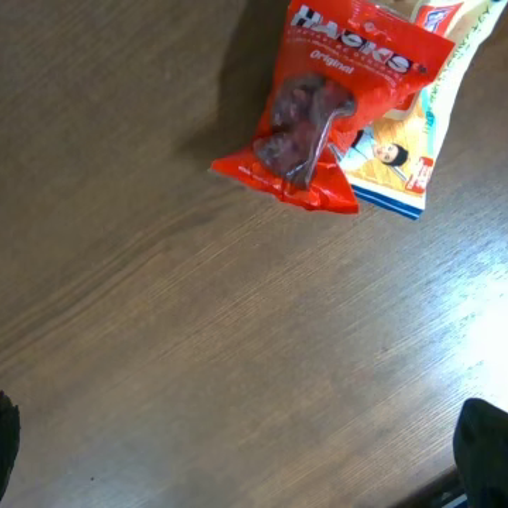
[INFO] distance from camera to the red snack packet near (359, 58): 30.2 cm
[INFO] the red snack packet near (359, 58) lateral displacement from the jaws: right by 8.1 cm
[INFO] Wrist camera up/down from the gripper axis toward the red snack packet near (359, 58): up
